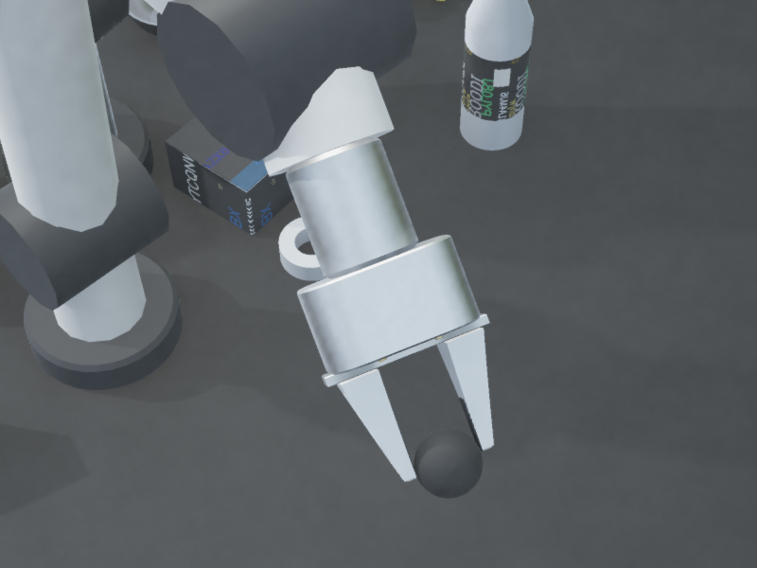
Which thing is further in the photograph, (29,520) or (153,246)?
(153,246)

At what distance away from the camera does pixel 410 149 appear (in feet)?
4.155

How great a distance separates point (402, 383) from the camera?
110.4cm

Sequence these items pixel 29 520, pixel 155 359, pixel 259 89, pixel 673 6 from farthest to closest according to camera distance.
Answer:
pixel 673 6 → pixel 155 359 → pixel 29 520 → pixel 259 89

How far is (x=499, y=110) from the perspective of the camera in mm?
1221

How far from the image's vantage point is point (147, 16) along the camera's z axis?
4.512ft

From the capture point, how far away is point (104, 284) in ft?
3.409

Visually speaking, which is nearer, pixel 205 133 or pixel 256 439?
pixel 256 439

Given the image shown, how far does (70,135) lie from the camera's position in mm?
892

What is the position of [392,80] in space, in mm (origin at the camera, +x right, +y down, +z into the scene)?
(14, -203, 1323)

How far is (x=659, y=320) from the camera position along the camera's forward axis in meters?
1.141

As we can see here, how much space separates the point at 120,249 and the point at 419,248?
1.162 ft

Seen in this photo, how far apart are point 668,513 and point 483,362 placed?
1.154 ft

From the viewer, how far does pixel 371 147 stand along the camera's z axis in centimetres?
73.1

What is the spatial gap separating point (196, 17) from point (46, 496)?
19.54 inches

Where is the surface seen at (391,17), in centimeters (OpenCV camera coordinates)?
(0.7, -14.6, 72.6)

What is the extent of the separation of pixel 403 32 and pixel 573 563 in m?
0.462

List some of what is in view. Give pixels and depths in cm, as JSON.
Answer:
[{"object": "ball", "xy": [448, 463], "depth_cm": 74.1}]
